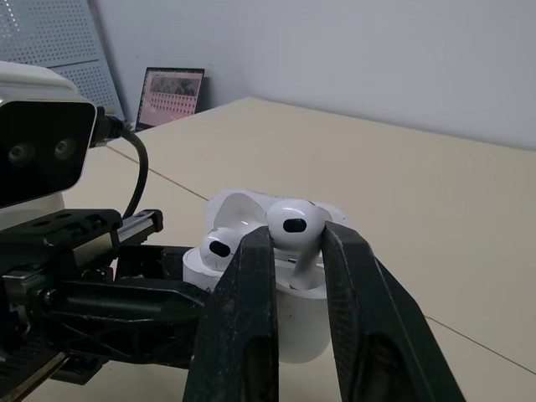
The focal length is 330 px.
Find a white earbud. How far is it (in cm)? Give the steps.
Location: (296, 222)
Edges: (295, 199), (295, 288)
Span in pixels = 288 - 199 = 89 px
Actual span ≈ 2.7 cm
Depth = focal length × actual span / span in pixels = 330 × 2.7 / 89 = 10.0 cm
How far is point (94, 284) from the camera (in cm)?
10.2
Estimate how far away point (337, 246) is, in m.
0.080
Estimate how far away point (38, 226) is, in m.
0.114
